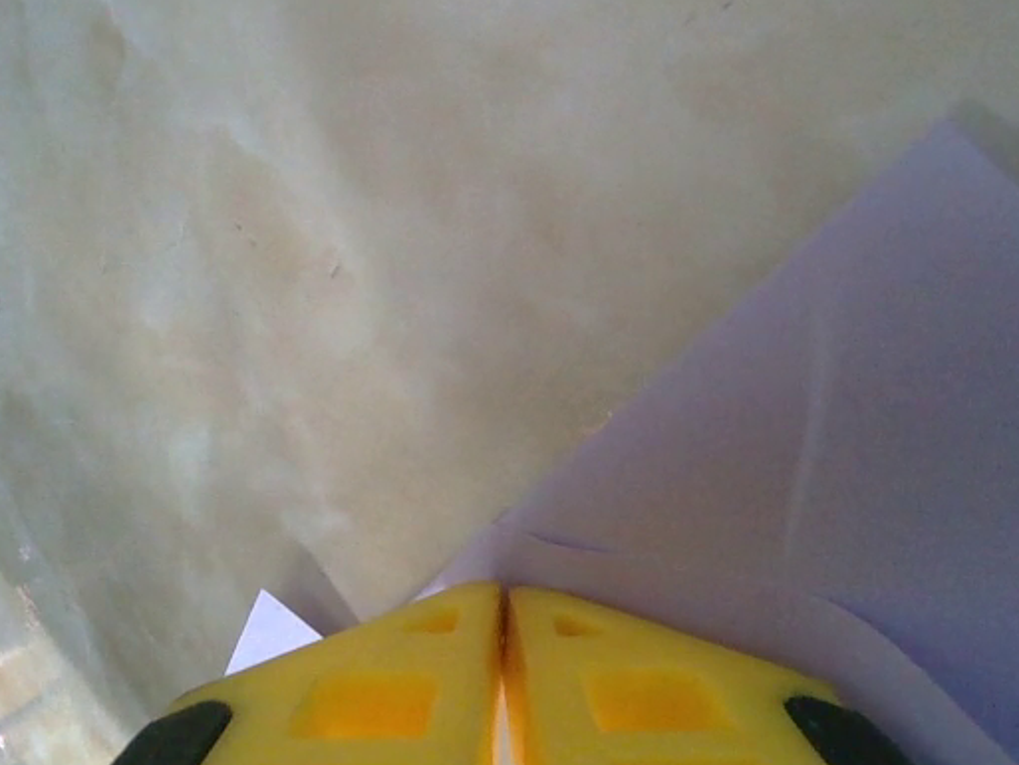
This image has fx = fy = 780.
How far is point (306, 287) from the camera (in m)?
0.104
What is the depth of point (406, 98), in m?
0.088
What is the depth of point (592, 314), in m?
0.079
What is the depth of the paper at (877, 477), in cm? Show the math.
Real size ≈ 4.6 cm
Endpoints: (803, 666), (999, 173)
Apparent size = sqrt((999 - 803)^2 + (666 - 173)^2) = 531 px
Distance = focal length * real size / apparent size = 780 * 4.6 / 531 = 6.8 cm
